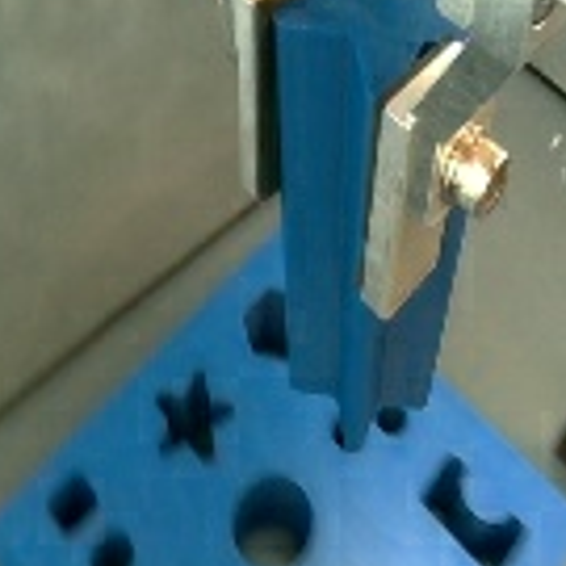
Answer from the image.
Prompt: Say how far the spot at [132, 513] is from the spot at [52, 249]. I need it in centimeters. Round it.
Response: 16 cm.

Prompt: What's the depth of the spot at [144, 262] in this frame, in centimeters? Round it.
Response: 47 cm.

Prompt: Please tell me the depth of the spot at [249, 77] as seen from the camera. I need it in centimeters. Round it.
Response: 14 cm.

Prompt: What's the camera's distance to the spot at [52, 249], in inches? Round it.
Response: 17 in.

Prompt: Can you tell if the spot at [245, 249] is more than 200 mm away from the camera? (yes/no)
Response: Yes.

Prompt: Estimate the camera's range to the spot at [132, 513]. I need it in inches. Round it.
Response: 14 in.

